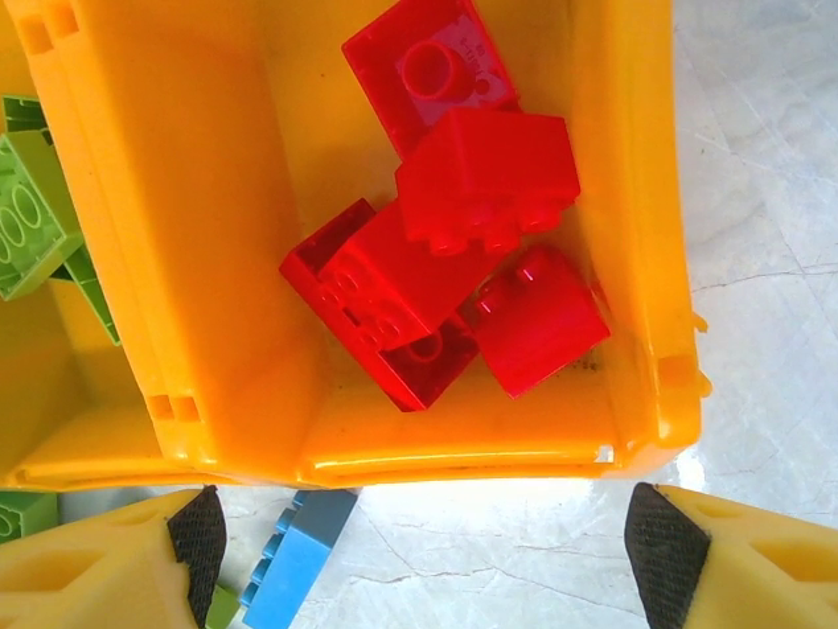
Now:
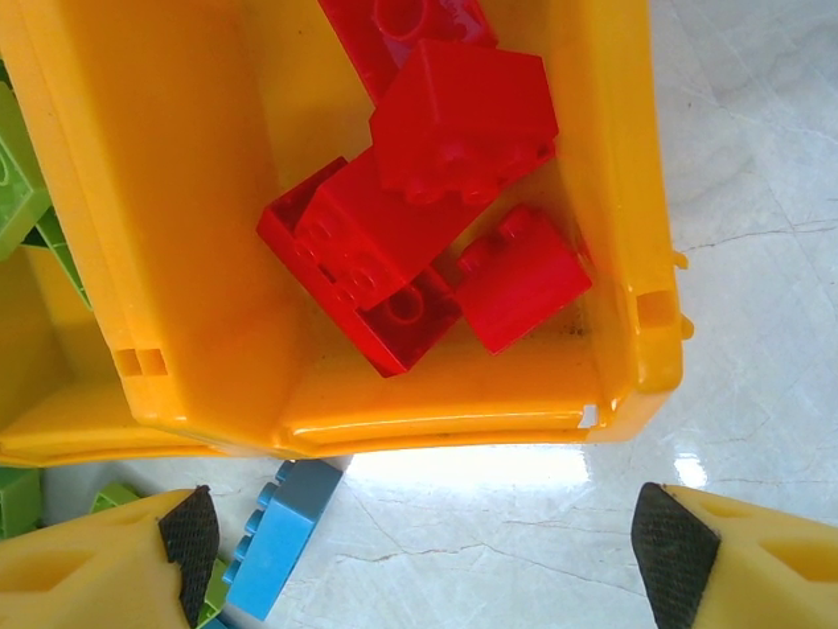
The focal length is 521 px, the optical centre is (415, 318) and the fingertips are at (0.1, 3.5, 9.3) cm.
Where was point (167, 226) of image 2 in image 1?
[198, 275]
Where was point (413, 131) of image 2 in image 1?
[441, 192]
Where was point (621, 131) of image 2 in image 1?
[646, 206]
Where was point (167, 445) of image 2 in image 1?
[187, 473]
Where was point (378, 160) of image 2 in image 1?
[404, 213]
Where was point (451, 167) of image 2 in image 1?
[476, 225]
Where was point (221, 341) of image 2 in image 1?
[246, 381]
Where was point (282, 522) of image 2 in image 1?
[299, 548]
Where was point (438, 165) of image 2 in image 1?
[464, 223]
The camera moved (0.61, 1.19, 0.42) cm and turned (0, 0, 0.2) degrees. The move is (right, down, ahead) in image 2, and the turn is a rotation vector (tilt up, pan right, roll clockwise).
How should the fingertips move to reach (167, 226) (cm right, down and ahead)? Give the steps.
Match in image 1: (198, 275)
Lens distortion: small
With the camera's turn undone = (198, 275) rotated by (0, 0, -0.2) degrees = (198, 276)
Disparity in y = 276 - 226 = 50 px
Pixels from centre = 276 - 318 = -42 px
Depth = (focal length * move down - pixels from centre * move ahead) / disparity = (521 * 1.19 - (-42) * 0.42) / 50 = (619.99 - (-17.64)) / 50 = 637.63 / 50 = 12.8 cm
Right of the camera = (x - centre x) * depth / focal length = (167 - 415) * 12.8 / 521 = -6.1 cm
Down from the camera = (y - centre y) * depth / focal length = (226 - 318) * 12.8 / 521 = -2.3 cm
From the fingertips = (right, down, depth) - fingertips = (-6.1, -2.3, 12.8) - (0.1, 3.5, 9.3) = (-6.2, -5.8, 3.5) cm
If I closed now, would that point be between the fingertips? no
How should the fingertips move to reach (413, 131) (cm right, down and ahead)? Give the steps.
Match in image 1: (441, 192)
Lens distortion: small
With the camera's turn undone = (441, 192) rotated by (0, 0, -0.2) degrees = (441, 192)
Disparity in y = 192 - 131 = 61 px
Pixels from centre = 192 - 318 = -126 px
Depth = (focal length * move down - pixels from centre * move ahead) / disparity = (521 * 1.19 - (-126) * 0.42) / 61 = (619.99 - (-52.92)) / 61 = 672.91 / 61 = 11.0 cm
Right of the camera = (x - centre x) * depth / focal length = (413 - 415) * 11.0 / 521 = 0.0 cm
Down from the camera = (y - centre y) * depth / focal length = (131 - 318) * 11.0 / 521 = -3.9 cm
From the fingertips = (right, down, depth) - fingertips = (0.0, -3.9, 11.0) - (0.1, 3.5, 9.3) = (-0.1, -7.4, 1.7) cm
If I closed now, would that point be between the fingertips? no
